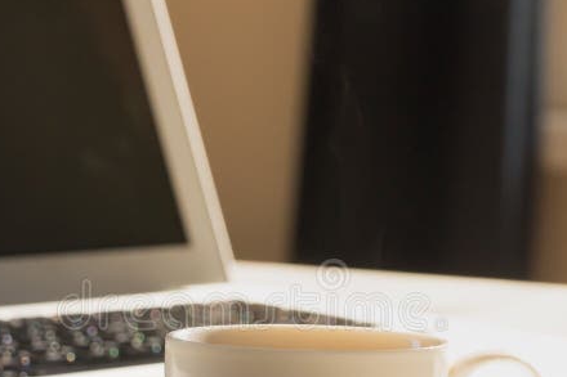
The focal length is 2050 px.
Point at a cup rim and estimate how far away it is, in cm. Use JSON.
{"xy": [197, 331], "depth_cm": 62.3}
